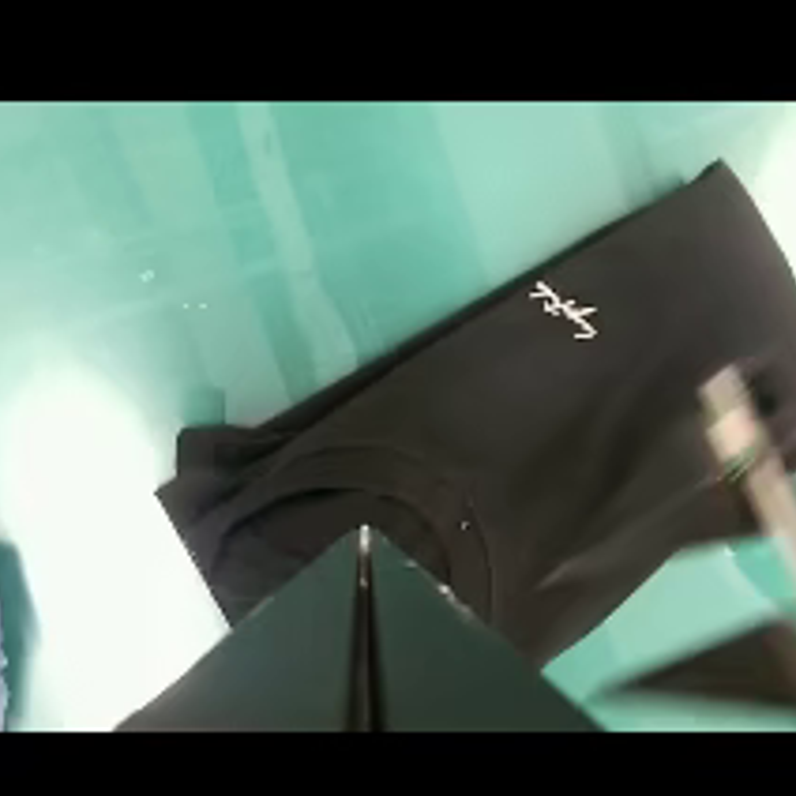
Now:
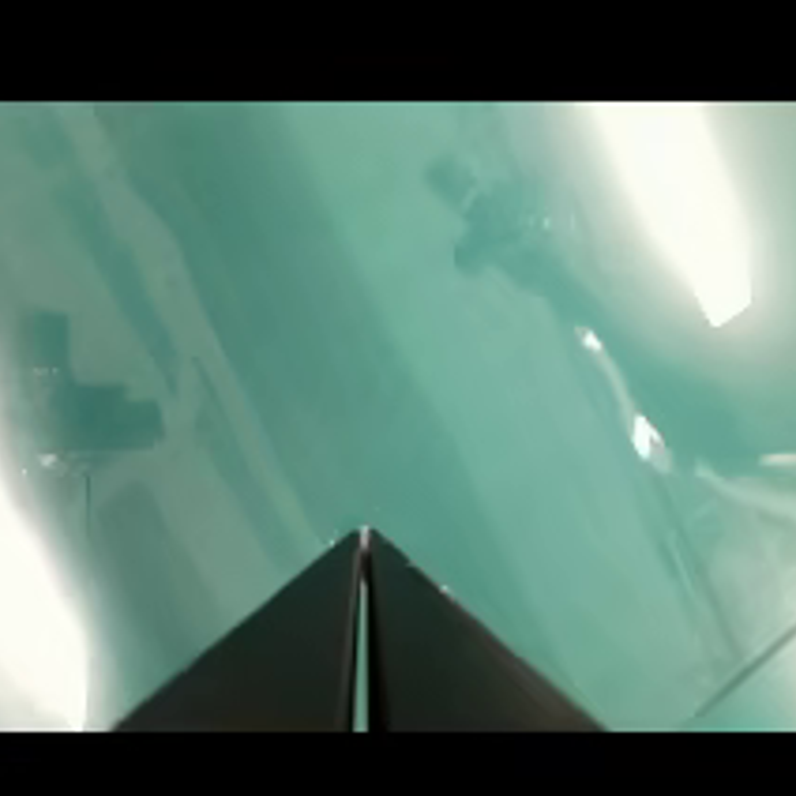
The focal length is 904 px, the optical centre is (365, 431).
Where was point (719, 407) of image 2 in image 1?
out of view
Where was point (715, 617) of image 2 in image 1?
out of view
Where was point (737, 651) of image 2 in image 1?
out of view
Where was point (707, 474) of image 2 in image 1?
out of view
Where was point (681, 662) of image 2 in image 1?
out of view
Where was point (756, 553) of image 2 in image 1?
out of view
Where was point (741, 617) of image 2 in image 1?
out of view
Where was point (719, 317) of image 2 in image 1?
out of view
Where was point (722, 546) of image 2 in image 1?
out of view
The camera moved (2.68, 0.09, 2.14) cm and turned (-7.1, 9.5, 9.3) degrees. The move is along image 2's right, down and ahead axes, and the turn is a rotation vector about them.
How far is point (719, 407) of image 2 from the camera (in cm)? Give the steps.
Same point in image 1: out of view, so can't triangulate
Depth by eye: about 52.3 cm
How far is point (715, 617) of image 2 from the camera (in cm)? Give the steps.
Same point in image 1: out of view, so can't triangulate
Depth by eye: about 53.2 cm
